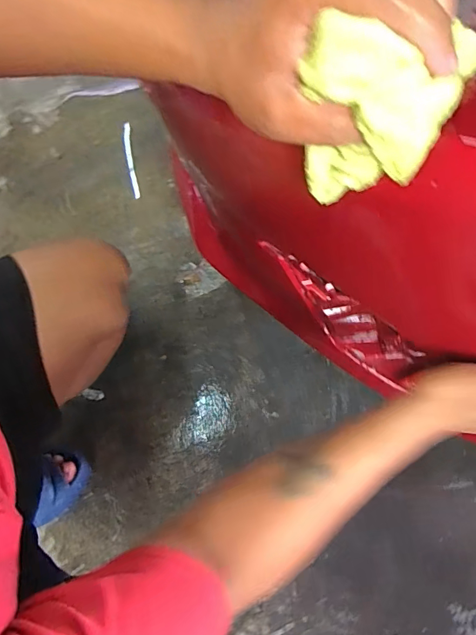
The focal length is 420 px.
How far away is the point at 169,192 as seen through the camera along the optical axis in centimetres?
108.3

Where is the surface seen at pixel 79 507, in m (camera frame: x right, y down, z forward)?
(-0.288, 0.354, 0.761)

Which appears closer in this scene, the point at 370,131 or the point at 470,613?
the point at 370,131

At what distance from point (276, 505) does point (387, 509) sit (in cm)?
44.7

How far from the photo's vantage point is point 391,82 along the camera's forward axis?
0.669 ft

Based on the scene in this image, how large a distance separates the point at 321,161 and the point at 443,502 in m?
0.634

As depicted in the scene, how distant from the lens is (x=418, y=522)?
0.626 meters

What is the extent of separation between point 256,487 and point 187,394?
491mm

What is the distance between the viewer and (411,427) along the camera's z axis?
12.73 inches

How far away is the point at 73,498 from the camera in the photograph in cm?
75.3

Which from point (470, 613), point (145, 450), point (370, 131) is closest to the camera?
point (370, 131)

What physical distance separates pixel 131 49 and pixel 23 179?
3.443 ft

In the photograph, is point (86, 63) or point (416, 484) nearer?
point (86, 63)

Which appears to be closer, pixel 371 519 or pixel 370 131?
pixel 370 131

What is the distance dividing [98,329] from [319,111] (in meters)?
0.485

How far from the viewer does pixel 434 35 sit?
0.201 m

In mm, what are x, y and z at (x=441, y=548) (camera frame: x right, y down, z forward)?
(331, 378, 599)

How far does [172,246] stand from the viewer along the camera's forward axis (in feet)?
3.284

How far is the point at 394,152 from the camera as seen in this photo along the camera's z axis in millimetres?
228

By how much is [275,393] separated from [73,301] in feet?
1.287

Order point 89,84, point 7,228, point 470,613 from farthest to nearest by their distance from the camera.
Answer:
point 89,84 → point 7,228 → point 470,613

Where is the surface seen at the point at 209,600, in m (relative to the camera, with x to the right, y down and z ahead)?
(-0.021, 0.208, 0.283)

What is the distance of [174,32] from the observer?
0.885 feet
